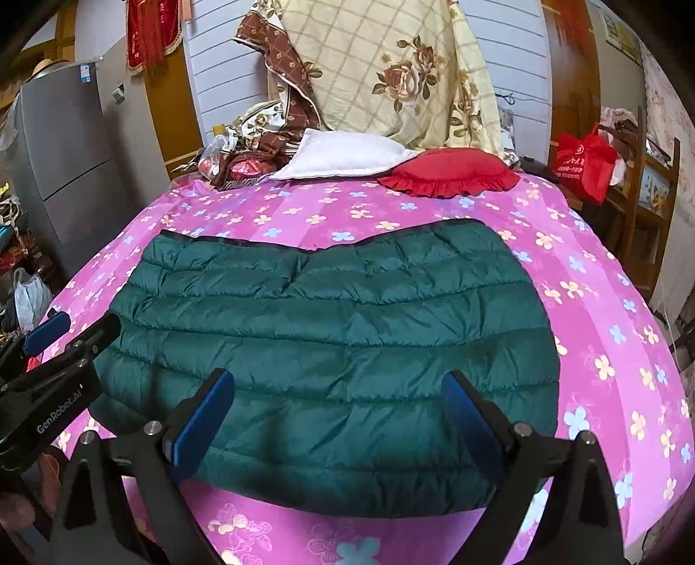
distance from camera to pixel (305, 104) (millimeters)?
851
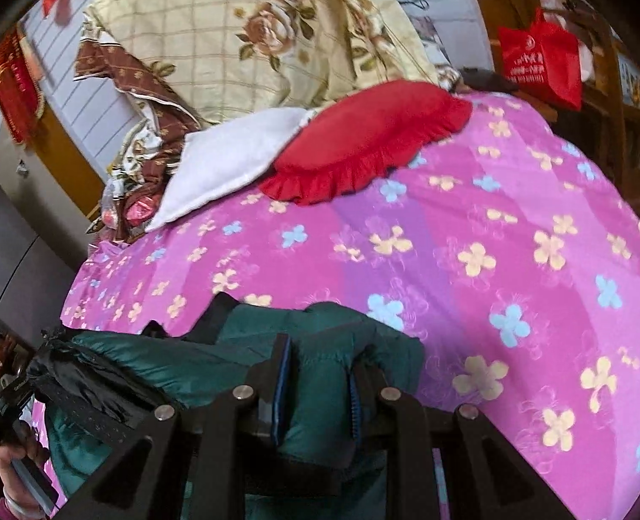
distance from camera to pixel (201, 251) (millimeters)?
412
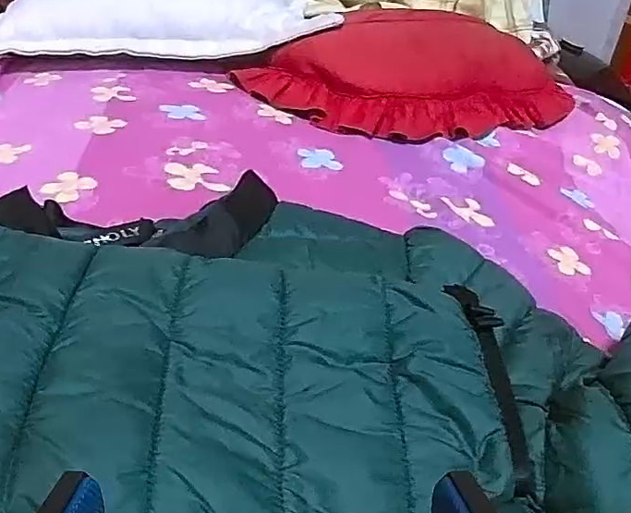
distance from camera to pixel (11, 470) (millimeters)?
161
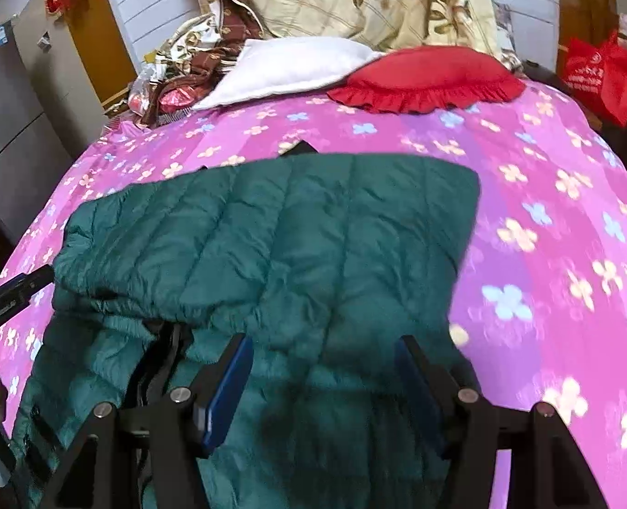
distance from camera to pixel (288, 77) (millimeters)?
519
